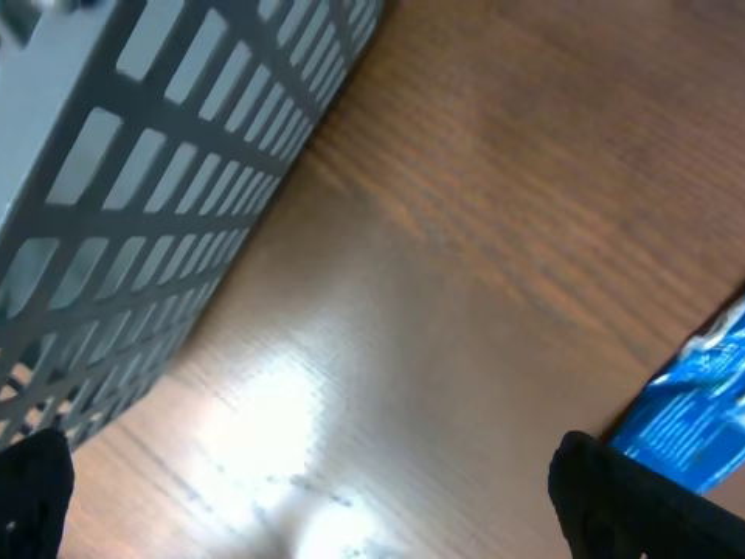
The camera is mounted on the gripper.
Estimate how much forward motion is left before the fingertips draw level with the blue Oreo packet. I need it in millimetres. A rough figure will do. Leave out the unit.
150

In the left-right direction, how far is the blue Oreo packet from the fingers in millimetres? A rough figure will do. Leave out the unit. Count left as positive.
-228

